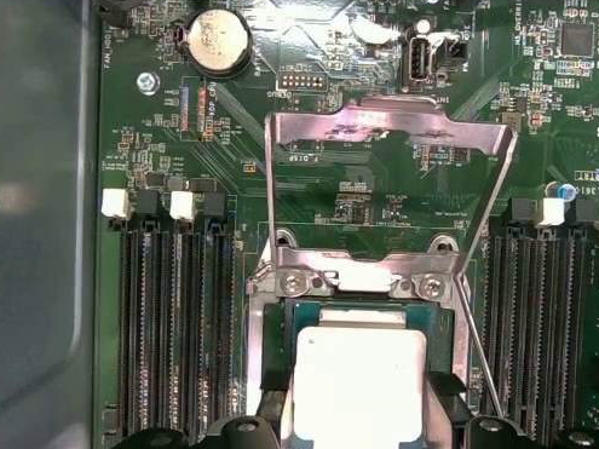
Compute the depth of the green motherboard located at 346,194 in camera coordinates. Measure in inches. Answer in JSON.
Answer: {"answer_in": 7}
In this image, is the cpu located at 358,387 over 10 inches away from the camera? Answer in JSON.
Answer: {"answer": false}
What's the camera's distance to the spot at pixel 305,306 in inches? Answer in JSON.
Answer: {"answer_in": 6}
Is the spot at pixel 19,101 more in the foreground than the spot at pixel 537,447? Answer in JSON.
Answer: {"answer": false}
